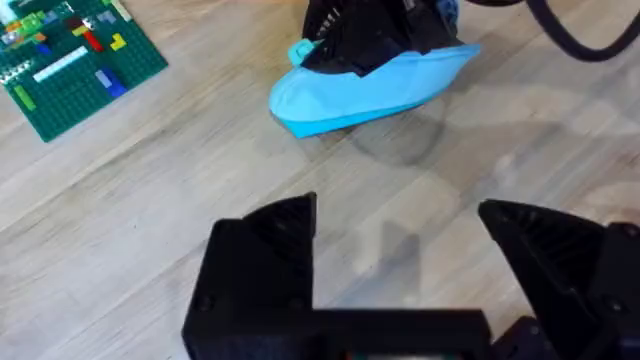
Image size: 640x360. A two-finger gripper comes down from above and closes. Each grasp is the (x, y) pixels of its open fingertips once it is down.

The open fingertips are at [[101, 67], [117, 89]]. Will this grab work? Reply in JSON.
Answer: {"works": false, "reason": "finger_hits_object"}

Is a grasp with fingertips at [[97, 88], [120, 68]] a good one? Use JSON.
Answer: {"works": true}

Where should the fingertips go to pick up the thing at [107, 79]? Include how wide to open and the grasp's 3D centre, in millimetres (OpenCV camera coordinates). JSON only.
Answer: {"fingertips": [[97, 90], [125, 72]], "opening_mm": 37, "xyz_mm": [-236, -119, 420]}

